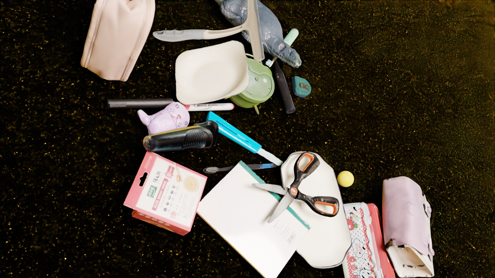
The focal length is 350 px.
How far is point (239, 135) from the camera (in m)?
0.798
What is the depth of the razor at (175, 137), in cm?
69.7
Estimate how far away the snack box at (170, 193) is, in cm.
65.5
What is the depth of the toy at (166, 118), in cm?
71.6
